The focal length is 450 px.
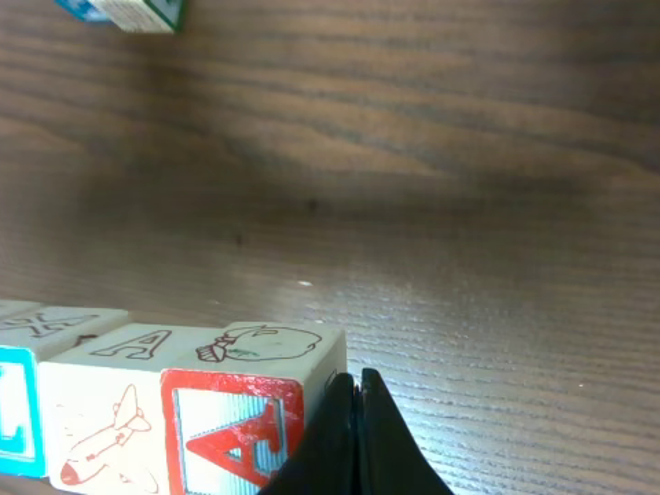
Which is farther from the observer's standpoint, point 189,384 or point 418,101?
point 418,101

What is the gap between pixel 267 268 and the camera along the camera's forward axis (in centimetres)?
20.2

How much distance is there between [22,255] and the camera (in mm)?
238

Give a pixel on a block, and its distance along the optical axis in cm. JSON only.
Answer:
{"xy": [234, 429], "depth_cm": 8.2}

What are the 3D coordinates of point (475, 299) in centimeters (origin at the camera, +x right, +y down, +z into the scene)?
(5.9, 2.1, 17.9)

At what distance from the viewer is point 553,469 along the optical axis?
0.166 m

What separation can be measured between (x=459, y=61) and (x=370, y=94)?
4.0 centimetres

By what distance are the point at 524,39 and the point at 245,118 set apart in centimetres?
12.8

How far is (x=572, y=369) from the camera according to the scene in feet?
0.549

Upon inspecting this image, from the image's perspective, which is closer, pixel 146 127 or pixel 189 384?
pixel 189 384

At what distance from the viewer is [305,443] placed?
2.53 inches

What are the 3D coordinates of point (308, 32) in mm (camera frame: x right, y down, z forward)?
(-10, -101, 208)

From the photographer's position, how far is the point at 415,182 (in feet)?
0.620

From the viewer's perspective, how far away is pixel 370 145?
19.6cm

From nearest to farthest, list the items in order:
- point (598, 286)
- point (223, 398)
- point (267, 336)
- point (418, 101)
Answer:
point (223, 398) < point (267, 336) < point (598, 286) < point (418, 101)

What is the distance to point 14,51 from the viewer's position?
252 mm

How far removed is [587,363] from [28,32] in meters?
0.325

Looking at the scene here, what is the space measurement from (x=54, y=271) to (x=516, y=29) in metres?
0.248
